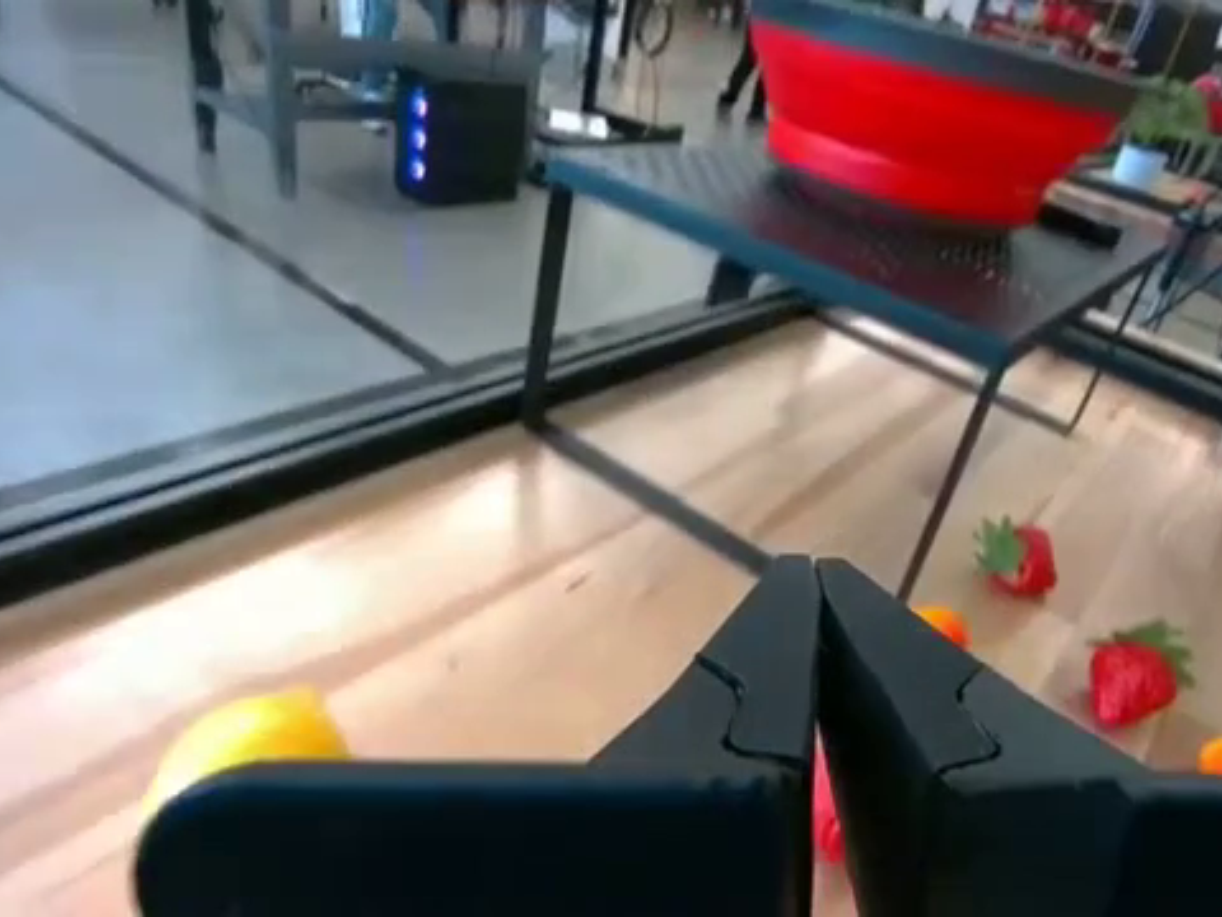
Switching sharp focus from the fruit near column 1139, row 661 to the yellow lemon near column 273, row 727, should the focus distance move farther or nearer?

nearer

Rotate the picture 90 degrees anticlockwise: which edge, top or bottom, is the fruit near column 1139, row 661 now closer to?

top

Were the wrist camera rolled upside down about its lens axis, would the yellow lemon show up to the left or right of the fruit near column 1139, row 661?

right

